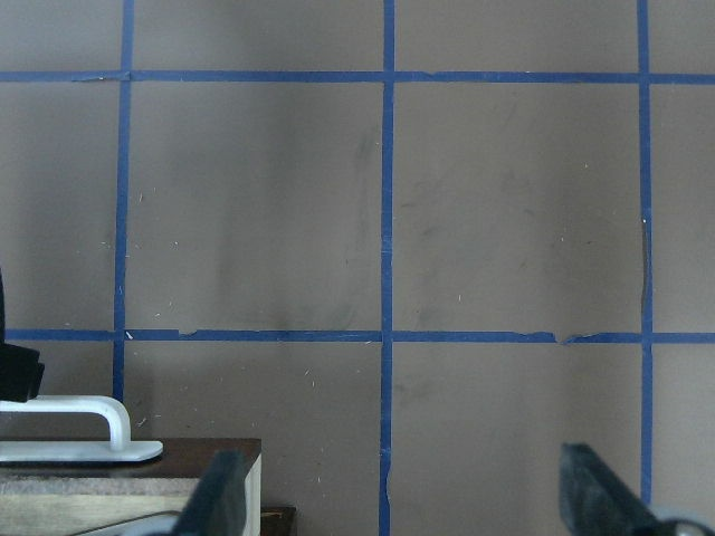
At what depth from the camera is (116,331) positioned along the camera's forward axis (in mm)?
473

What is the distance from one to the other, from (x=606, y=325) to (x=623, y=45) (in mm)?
260

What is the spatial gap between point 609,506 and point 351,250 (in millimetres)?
372

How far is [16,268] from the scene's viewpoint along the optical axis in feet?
1.555

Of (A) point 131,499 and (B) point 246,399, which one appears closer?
(A) point 131,499

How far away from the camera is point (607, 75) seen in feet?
1.570

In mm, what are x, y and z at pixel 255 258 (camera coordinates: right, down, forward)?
(-95, -10, 475)

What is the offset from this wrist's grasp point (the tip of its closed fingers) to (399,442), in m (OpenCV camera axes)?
(0.025, 0.100, 0.312)

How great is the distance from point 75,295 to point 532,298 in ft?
1.372

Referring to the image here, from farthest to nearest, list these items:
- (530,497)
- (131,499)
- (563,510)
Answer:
(530,497)
(131,499)
(563,510)

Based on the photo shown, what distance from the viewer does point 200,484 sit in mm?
126

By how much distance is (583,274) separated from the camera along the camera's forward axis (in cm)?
47.5

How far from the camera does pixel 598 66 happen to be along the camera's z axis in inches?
18.84

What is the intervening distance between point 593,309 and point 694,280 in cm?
9.7

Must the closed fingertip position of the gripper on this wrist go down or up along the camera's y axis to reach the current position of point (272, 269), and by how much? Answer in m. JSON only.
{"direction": "up", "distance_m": 0.058}

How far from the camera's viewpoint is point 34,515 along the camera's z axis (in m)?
0.319

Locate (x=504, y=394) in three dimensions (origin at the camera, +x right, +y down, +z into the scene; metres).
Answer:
(0.133, 0.114, 0.473)

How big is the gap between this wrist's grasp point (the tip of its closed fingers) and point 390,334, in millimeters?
314

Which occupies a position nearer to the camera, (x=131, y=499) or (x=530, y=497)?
(x=131, y=499)

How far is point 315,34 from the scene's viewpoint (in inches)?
18.83

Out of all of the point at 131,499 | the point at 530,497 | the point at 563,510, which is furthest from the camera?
the point at 530,497

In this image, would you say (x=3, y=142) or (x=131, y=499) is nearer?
(x=131, y=499)

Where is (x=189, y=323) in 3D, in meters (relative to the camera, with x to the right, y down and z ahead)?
(-0.155, 0.049, 0.474)

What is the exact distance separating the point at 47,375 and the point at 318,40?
1.298ft

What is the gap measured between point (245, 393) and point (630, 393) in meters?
0.352

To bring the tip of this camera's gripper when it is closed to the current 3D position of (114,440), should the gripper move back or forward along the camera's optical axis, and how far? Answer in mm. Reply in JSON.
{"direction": "forward", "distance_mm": 190}

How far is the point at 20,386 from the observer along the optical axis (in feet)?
0.862
